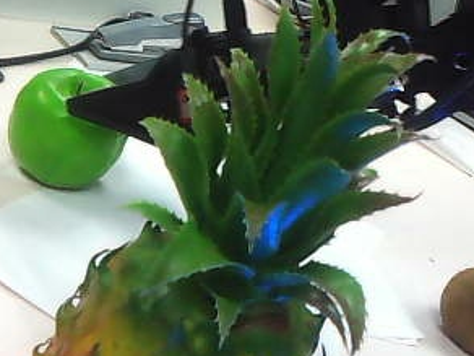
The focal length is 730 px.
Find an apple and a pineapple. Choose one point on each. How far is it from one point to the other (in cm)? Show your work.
Apple: pixel (67, 151), depth ≈ 47.6 cm
Pineapple: pixel (185, 338), depth ≈ 23.3 cm
Difference in the image plane ≈ 10.8 cm
Depth difference = 47.6 - 23.3 = 24.3 cm
Distance = √(difference in the image plane² + depth difference²) = √(10.8² + 24.3²) = 26.6 cm
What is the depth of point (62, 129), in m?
0.472
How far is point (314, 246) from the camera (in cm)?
24.3
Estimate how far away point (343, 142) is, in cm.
22.4
